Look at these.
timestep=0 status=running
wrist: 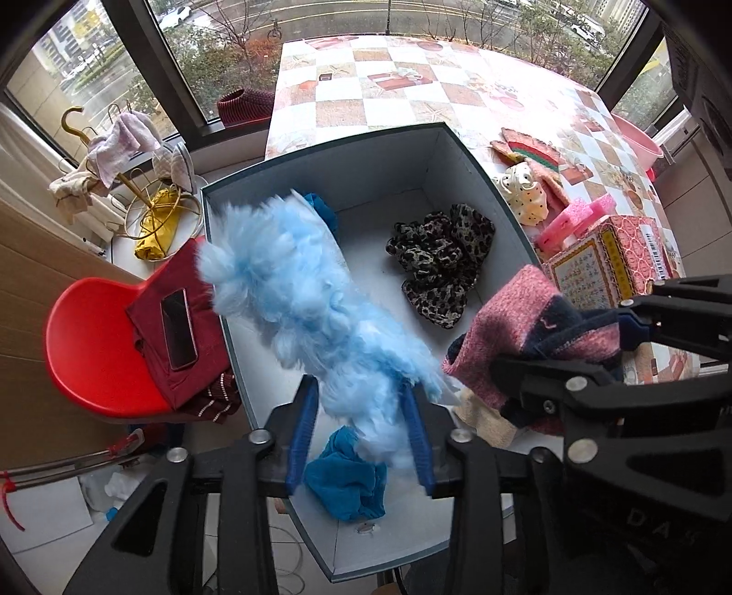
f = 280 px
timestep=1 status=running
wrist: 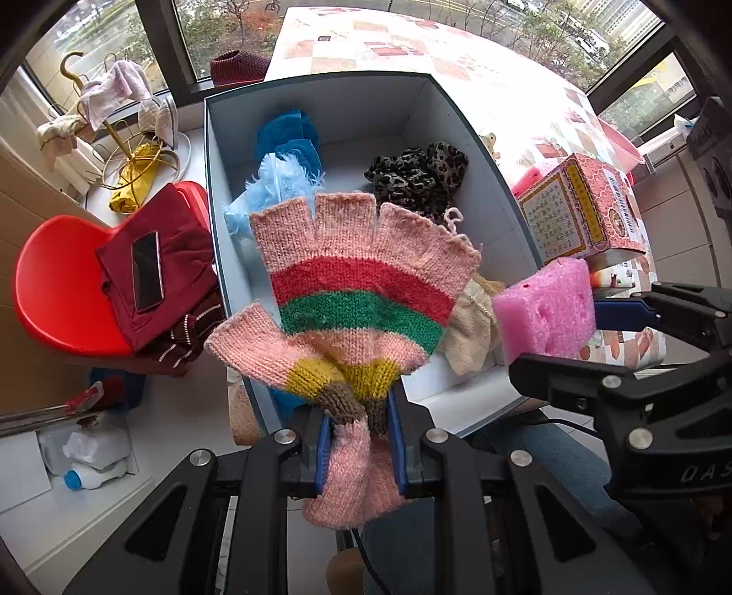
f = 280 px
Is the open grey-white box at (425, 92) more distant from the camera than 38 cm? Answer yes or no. no
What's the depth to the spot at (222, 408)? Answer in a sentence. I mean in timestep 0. It's roughly 48.4 cm from the lens.
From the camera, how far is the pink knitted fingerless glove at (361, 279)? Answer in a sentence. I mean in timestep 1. That's 11.0 cm.
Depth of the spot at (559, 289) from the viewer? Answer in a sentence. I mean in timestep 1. That's 10.4 cm.
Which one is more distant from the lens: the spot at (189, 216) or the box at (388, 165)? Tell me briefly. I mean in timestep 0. the spot at (189, 216)
